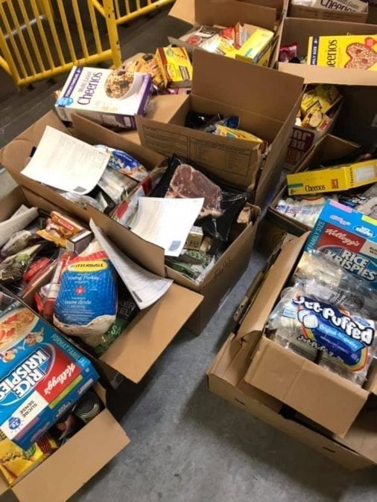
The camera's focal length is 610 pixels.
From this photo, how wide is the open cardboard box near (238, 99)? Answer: It measures about 0.46 meters.
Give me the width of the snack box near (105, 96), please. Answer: About 0.18 meters across.
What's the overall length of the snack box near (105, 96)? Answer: I make the snack box near (105, 96) about 0.29 meters.
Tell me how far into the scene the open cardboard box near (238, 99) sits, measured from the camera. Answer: Looks like 1.90 meters.
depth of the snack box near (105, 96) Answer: 1.93 meters.
